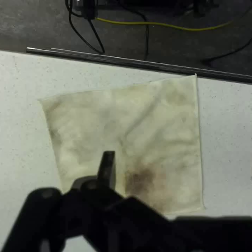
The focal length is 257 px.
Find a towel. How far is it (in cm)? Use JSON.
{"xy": [133, 122], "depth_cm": 49.0}
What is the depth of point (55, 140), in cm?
50.4
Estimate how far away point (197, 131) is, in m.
0.496
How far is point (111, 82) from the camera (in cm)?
47.0
